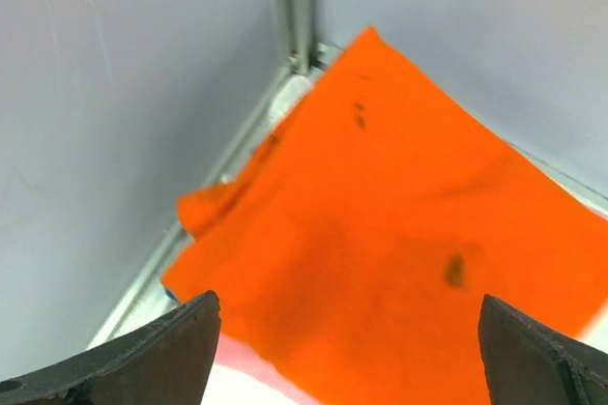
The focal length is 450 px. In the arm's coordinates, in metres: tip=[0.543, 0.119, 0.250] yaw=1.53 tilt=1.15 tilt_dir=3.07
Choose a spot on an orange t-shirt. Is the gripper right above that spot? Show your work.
Orange t-shirt: at (401, 268)
Where the gripper would land: (333, 335)
Gap right in the image: about 0.042 m
Gap up in the image: about 0.043 m
Image right, in the arm's axes = (cos(yaw), sin(yaw)) = (cos(1.53), sin(1.53)) = (0.041, 0.999)
Image up, in the arm's axes = (-sin(yaw), cos(yaw)) = (-0.999, 0.041)
Move = gap right * image right + gap up * image up = 0.042 * (0.041, 0.999) + 0.043 * (-0.999, 0.041) = (-0.041, 0.044) m
Target = tip + move = (0.543, 0.119) + (-0.041, 0.044) = (0.502, 0.163) m
Distance to move = sqrt((-0.041)^2 + 0.044^2) = 0.060 m
Lined up (within 0.02 m)? 0.060 >= 0.02, so no
